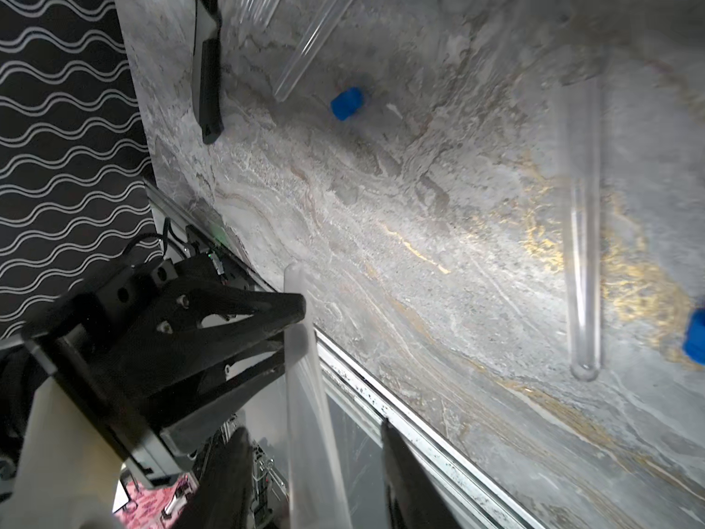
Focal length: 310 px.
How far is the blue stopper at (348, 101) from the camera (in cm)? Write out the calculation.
Real span ≈ 2.4 cm
Edge pixels: (333, 113), (361, 92)
Span in pixels = √((361 - 333)² + (113 - 92)²) = 35 px
Depth = focal length · real span / span in pixels = 310 · 2.4 / 35 = 21.3 cm
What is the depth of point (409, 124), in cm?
20.6
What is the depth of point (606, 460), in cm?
19.4
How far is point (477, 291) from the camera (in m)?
0.215
